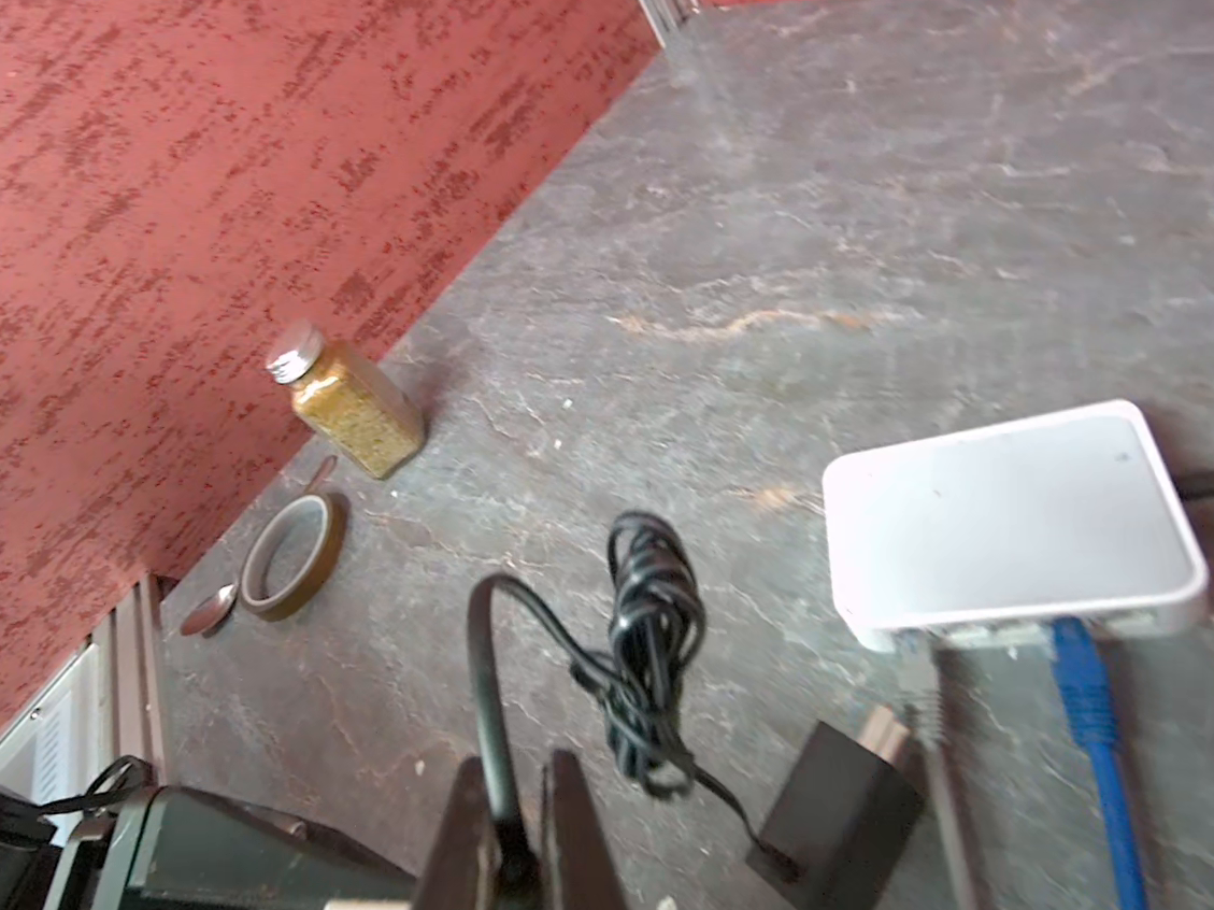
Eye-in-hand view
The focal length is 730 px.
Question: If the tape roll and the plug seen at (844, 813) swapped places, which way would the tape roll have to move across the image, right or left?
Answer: right

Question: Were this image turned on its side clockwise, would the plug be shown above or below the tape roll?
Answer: below

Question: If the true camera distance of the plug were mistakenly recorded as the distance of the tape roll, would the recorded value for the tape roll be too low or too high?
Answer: too low

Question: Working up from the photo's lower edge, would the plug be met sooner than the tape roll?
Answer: yes

